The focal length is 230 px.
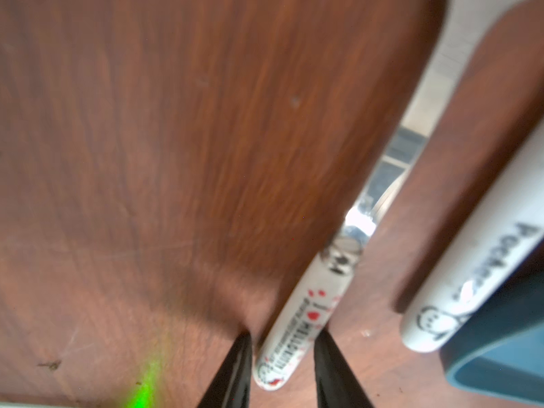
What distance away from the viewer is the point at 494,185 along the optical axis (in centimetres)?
4.3

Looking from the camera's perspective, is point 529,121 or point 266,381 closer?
point 529,121

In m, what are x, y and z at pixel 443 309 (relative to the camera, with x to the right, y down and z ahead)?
(0.046, 0.026, 0.058)

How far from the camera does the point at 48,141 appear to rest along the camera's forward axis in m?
0.044

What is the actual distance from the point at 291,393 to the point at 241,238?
123mm

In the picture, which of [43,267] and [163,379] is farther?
[163,379]

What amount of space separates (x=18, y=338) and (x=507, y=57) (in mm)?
161

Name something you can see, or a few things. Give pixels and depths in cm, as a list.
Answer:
- white handle (493,254): 4.6 cm

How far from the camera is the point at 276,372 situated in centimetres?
8.6

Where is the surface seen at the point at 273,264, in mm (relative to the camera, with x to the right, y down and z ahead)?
(1, 15, 61)

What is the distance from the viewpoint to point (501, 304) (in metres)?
0.062

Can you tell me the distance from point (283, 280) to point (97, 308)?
6.2 centimetres

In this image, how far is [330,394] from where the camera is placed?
68mm

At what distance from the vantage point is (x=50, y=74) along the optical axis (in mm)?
38

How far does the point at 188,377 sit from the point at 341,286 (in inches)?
3.97

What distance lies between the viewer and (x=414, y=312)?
0.214 feet

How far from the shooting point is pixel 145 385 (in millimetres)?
127

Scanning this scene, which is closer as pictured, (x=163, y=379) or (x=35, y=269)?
(x=35, y=269)
